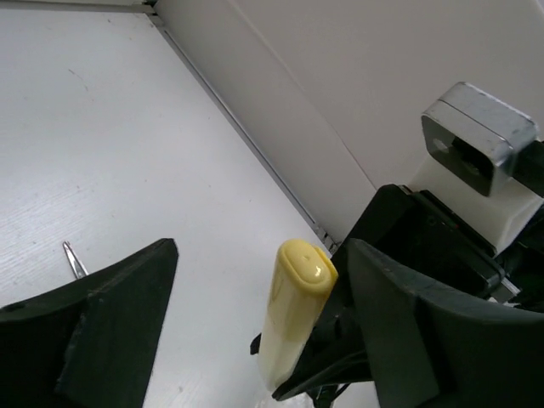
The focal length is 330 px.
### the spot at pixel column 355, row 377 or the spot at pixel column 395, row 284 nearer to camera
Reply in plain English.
The spot at pixel column 395, row 284 is closer to the camera.

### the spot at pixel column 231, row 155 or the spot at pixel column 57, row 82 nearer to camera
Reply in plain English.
The spot at pixel column 57, row 82 is closer to the camera.

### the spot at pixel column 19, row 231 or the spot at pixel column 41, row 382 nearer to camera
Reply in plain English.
The spot at pixel column 41, row 382 is closer to the camera.

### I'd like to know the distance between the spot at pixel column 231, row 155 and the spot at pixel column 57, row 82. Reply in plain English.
It comes to 32.3 cm.

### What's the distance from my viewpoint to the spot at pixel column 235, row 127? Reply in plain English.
Its depth is about 76.9 cm.

